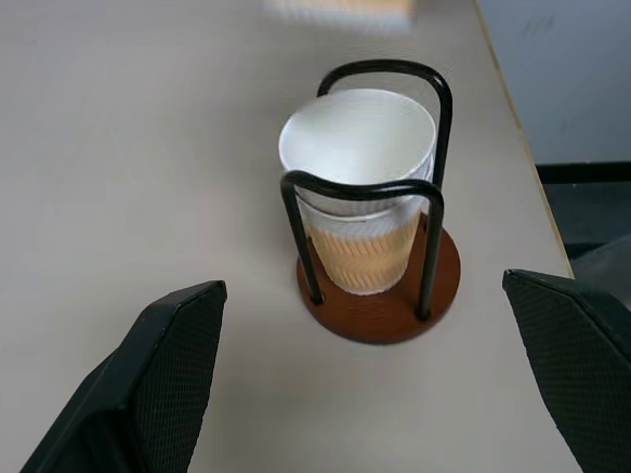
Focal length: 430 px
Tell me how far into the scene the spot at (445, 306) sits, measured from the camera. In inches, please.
9.9 inches
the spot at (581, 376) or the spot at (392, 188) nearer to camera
the spot at (581, 376)
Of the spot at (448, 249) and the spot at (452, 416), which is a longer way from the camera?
the spot at (448, 249)
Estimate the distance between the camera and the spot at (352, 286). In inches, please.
9.8 inches
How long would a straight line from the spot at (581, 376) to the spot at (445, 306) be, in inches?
7.1 inches
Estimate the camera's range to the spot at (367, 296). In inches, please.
10.2 inches
